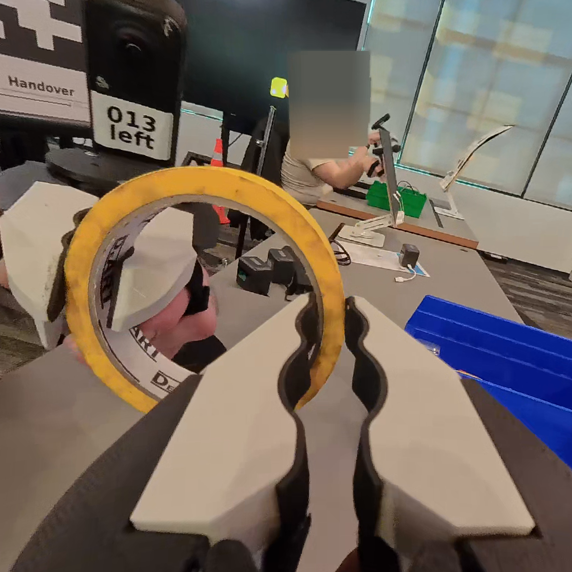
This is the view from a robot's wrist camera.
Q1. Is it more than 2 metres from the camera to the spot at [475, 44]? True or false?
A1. true

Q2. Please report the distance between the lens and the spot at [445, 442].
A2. 0.07 metres or so.

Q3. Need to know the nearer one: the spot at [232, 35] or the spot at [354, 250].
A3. The spot at [354, 250], I think.

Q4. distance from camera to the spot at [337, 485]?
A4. 0.34 metres, roughly.

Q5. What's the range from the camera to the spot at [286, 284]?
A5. The camera is 0.94 metres from the spot at [286, 284].

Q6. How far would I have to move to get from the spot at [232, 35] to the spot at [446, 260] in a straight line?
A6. About 3.01 metres.

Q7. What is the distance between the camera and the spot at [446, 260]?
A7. About 1.47 metres from the camera.

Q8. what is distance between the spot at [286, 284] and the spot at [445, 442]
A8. It's about 0.87 metres.

